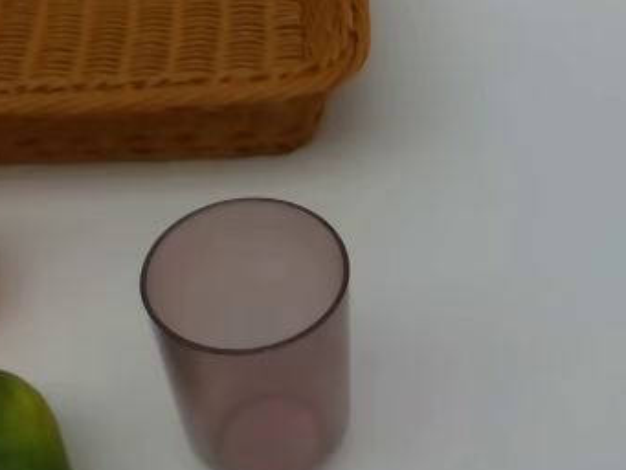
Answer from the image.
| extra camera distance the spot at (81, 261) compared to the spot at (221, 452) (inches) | 4.4 |
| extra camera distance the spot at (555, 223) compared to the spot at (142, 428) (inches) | 2.8 |
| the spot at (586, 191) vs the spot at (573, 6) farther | spot at (573, 6) |
